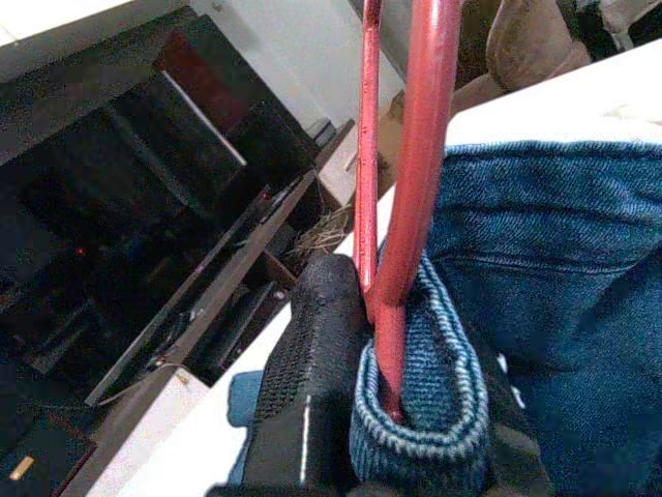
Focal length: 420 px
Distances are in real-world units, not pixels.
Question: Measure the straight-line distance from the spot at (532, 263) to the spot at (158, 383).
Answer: 45 in

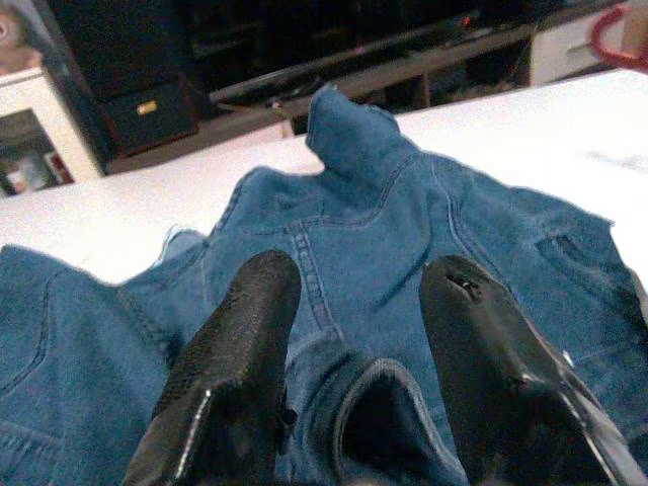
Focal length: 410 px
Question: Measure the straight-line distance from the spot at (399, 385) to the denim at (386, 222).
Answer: 7 in

